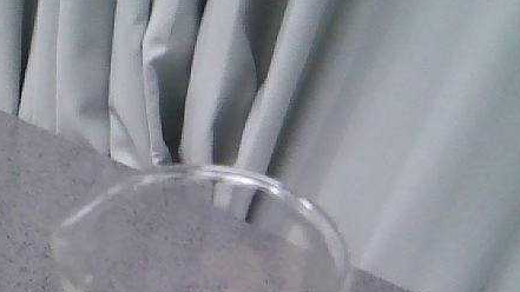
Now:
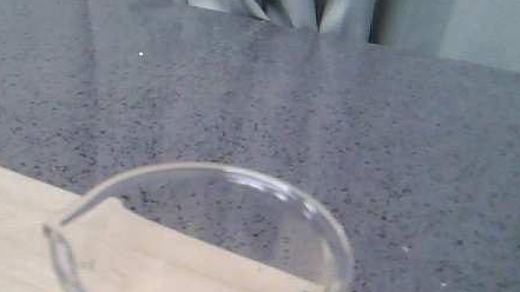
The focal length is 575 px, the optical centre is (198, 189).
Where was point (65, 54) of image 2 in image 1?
[5, 228]
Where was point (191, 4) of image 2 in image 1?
[113, 158]
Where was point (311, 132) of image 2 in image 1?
out of view
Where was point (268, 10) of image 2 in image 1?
hidden
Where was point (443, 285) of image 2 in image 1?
out of view
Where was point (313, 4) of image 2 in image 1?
hidden
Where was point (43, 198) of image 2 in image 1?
out of view
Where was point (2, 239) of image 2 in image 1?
out of view
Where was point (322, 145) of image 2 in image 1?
out of view
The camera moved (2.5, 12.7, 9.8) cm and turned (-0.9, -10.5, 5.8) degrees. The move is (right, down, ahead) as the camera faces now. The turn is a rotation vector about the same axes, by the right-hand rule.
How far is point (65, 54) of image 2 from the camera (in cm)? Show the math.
Same point in image 1: (5, 228)
Lens distortion: small
Without the rotation = (5, 228) rotated by (0.9, 10.5, -5.8) degrees = (121, 231)
Shift in y = 231 - 54 = 177 px
Pixels from centre = 231 - 189 = 42 px
Depth = (focal length · move down - pixels from centre · move ahead) / shift = (575 · 12.7 - 42 · 9.8) / 177 = (7302.5 - 411.6) / 177 = 6890.9 / 177 = 38.9 cm
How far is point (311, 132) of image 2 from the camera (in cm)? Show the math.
Same point in image 1: out of view, so can't triangulate
Estimated depth ≈ 31.1 cm
